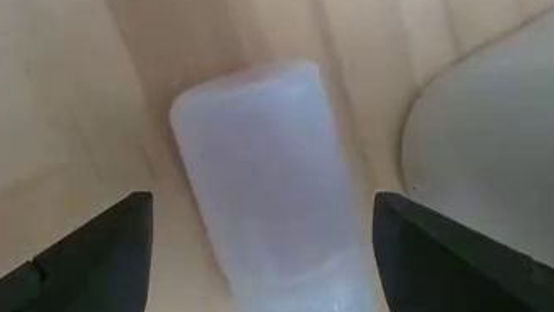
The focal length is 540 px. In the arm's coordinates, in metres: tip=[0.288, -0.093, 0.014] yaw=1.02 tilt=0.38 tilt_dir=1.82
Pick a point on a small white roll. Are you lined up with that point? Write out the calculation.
Small white roll: at (266, 176)
Where the gripper would land: (258, 200)
Error right in the picture ≈ 0.002 m
Error up in the picture ≈ 0.005 m
Picture right, in the arm's axes = (cos(yaw), sin(yaw)) = (cos(1.02), sin(1.02)) = (0.523, 0.852)
Picture up, in the arm's axes = (-sin(yaw), cos(yaw)) = (-0.852, 0.523)
Move = error right × picture right + error up × picture up = 0.002 × (0.523, 0.852) + 0.005 × (-0.852, 0.523) = (-0.003, 0.004) m
Target = tip + move = (0.288, -0.093) + (-0.003, 0.004) = (0.285, -0.089) m
Distance to move = √((-0.003)² + 0.004²) = 0.005 m
Lined up (within 0.02 m)? 0.005 < 0.02, so yes
